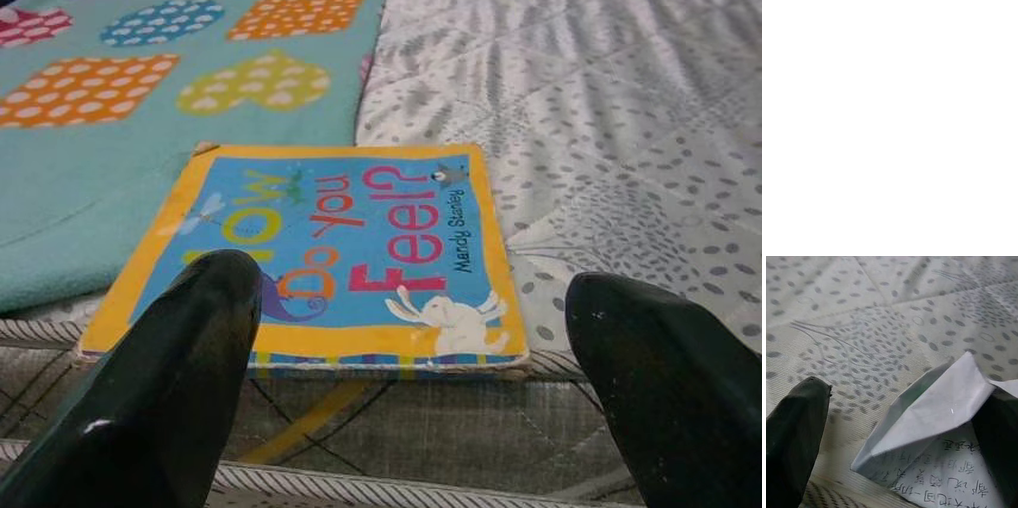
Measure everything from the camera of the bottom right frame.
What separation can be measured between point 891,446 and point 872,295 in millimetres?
134

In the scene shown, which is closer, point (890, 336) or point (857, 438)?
point (857, 438)

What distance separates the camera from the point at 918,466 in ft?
0.296

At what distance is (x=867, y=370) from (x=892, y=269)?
0.392 ft

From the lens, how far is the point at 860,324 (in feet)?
0.496

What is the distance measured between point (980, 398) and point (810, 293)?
0.484ft

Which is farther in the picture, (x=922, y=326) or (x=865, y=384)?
(x=922, y=326)

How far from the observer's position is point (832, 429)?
0.106 m

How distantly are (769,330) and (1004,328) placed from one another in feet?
0.563

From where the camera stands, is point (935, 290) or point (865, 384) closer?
point (865, 384)

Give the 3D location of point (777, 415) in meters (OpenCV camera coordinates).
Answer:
(-0.034, 0.010, 0.062)

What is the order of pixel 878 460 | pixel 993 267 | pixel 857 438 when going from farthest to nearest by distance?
pixel 993 267, pixel 857 438, pixel 878 460

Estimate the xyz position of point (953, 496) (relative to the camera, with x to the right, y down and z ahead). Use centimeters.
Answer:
(2.4, 4.6, 8.6)

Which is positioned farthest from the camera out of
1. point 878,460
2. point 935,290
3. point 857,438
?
point 935,290

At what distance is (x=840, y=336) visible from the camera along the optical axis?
0.142 meters

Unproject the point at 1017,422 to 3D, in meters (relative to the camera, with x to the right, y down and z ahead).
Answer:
(0.038, 0.013, 0.068)

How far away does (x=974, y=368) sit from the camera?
8.7 cm

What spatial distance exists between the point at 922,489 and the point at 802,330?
0.119m

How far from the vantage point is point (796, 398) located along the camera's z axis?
6.9 centimetres

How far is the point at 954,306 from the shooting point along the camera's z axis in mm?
176

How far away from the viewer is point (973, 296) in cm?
18.9

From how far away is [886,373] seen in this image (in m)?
0.129

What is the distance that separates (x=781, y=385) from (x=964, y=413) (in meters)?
0.095
